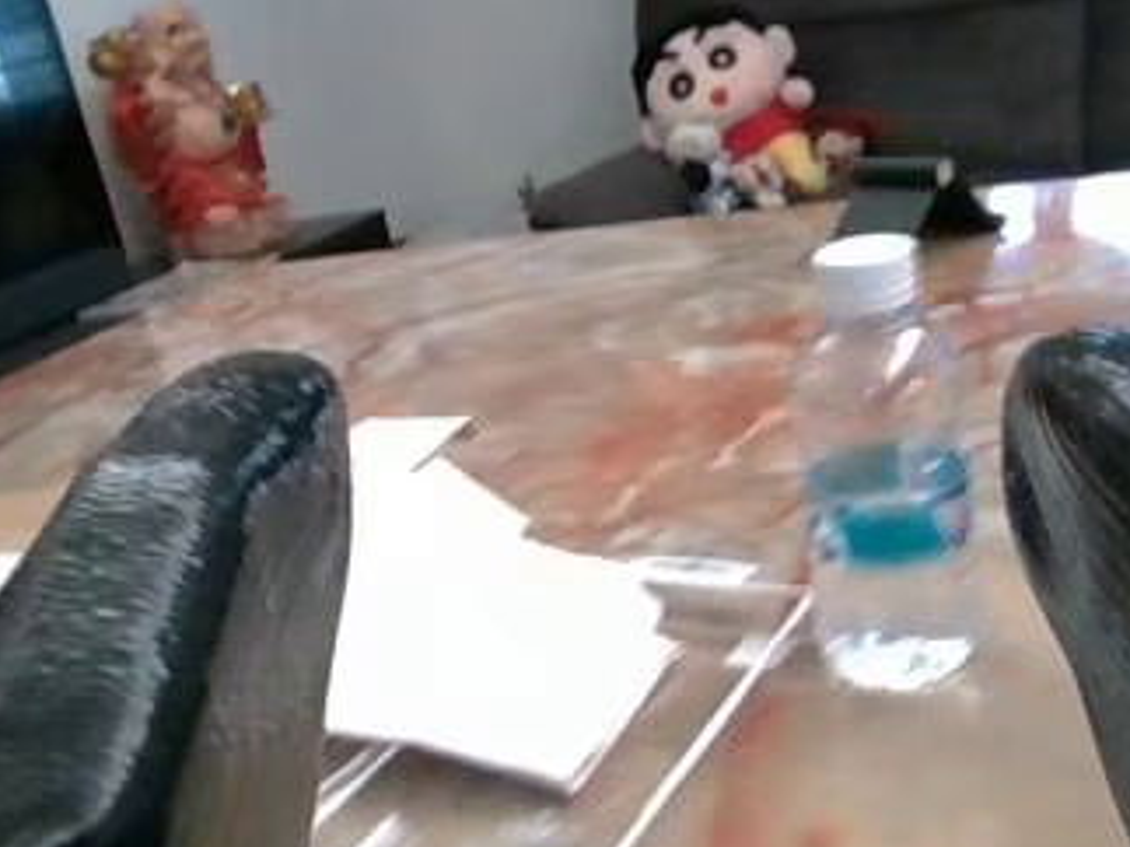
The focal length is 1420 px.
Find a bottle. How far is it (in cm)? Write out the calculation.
Pixel: (876, 379)
Opposite edges: (862, 235), (905, 692)
Size in pixels = √((905 − 862)² + (692 − 235)²) = 459 px
Actual size ≈ 13.8 cm
Distance = focal length × actual size ÷ size in pixels = 1420 × 13.8 ÷ 459 = 42.7 cm
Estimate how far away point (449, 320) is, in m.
0.99
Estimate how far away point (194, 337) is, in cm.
111.3
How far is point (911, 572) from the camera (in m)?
0.41
